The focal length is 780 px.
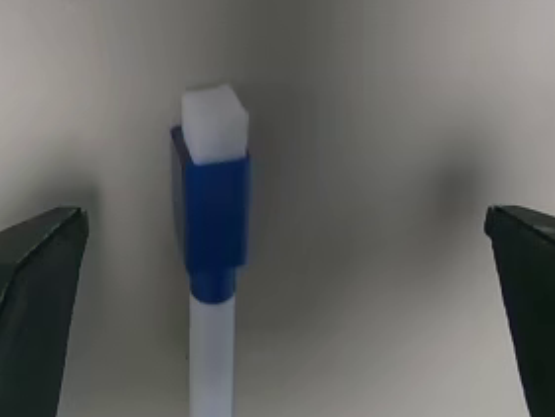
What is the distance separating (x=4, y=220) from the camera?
125 millimetres

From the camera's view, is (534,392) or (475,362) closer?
(534,392)

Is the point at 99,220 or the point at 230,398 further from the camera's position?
the point at 230,398

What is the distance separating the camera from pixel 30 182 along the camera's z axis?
0.12m

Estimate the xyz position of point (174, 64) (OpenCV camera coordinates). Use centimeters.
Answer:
(-1.6, -2.2, 11.7)

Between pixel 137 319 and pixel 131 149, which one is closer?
pixel 131 149

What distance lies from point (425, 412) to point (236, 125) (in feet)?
0.34

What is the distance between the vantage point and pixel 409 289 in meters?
0.17

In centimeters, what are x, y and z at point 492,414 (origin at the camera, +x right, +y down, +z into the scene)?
(5.3, 5.1, 20.3)

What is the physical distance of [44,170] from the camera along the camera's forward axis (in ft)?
0.40

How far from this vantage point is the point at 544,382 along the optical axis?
0.359ft

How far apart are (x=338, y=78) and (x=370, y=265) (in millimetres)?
45

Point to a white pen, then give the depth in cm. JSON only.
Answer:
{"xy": [212, 291], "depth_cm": 13.6}

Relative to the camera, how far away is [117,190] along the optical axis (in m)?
0.13

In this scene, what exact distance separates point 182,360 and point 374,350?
0.04 metres

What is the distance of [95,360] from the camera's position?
15.1cm

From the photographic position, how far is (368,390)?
0.18 m

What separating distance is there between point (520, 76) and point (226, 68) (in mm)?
53
